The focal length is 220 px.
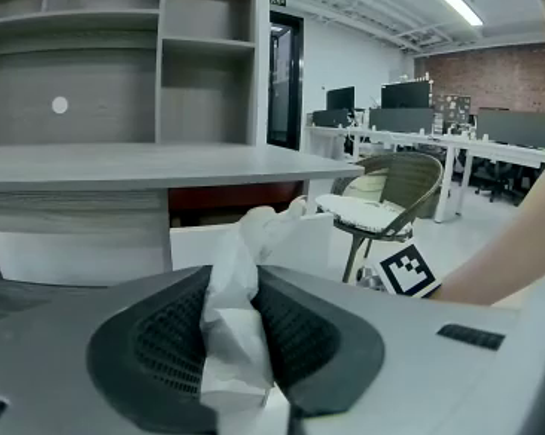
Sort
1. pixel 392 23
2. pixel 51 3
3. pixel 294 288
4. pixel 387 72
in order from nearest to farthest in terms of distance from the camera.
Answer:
pixel 294 288
pixel 51 3
pixel 392 23
pixel 387 72

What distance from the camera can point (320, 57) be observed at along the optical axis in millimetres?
3348

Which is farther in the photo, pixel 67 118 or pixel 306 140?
pixel 306 140

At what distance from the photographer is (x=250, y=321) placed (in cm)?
10.5

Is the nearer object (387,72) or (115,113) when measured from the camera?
(115,113)

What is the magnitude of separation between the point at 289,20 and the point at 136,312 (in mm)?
4571

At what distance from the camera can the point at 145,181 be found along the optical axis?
25.1 centimetres

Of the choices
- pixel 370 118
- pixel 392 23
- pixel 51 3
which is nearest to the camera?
pixel 51 3

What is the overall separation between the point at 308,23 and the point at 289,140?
7.297 ft

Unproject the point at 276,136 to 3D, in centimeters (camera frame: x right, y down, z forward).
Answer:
(10.1, -158.9, 424.6)

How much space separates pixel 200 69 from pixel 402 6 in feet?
15.685

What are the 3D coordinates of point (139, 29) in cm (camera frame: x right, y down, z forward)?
(-37.6, -52.2, 41.6)

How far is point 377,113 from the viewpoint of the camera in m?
2.501

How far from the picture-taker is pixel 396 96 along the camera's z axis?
87.67 inches

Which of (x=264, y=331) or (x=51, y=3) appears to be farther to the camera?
(x=51, y=3)

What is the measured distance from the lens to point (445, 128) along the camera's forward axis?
1908mm

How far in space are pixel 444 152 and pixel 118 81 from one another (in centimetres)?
286.9

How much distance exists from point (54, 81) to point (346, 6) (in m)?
4.578

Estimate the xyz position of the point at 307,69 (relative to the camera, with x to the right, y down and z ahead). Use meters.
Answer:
(0.701, -2.540, 3.368)

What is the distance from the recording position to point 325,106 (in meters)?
3.797

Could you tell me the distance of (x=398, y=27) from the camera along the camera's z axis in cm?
333.9

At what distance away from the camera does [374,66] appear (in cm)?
383.2

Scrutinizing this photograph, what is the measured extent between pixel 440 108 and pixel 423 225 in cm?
120.1
